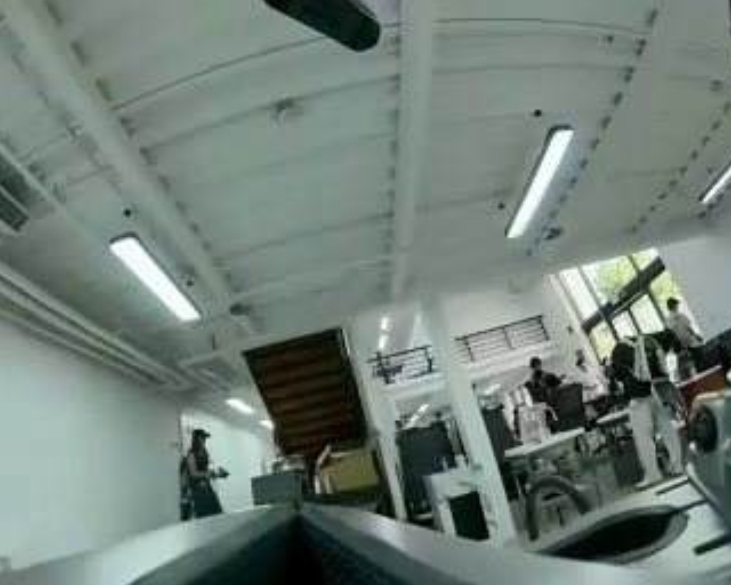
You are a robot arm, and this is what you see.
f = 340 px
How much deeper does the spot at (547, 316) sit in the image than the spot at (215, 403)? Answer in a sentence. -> Along the viewing axis, the spot at (547, 316) lies beyond the spot at (215, 403) by 2.42 metres.
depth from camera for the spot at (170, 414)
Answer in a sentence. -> The spot at (170, 414) appears at a camera distance of 4.23 metres.
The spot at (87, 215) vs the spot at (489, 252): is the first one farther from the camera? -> No
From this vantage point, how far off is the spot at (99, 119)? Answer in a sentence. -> The camera is separated from the spot at (99, 119) by 1.34 metres.
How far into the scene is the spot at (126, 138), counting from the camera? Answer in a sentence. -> Measured from the camera, the spot at (126, 138) is 1.61 metres away.
